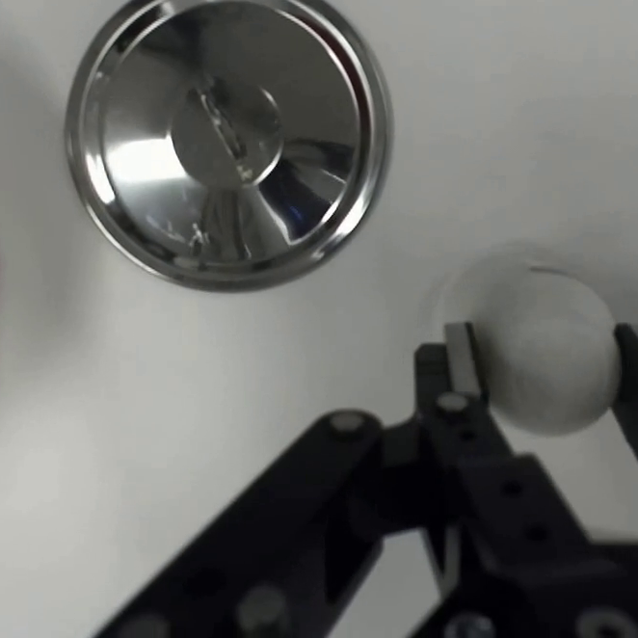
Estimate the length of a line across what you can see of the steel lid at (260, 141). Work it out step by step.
Actual span ≈ 9.9 cm
Edge pixels: (76, 80), (380, 181)
Span in the image = √((380 − 76)² + (181 − 80)²) = 320 px
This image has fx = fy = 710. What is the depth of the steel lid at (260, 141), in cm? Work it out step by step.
Depth = focal length × actual span / span in the image = 710 × 9.9 / 320 = 22.0 cm
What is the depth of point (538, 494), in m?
0.096
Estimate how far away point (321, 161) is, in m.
0.220
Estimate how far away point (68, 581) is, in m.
0.229
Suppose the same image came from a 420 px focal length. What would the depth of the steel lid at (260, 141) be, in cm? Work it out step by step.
Depth = focal length × actual span / span in the image = 420 × 9.9 / 320 = 13.0 cm
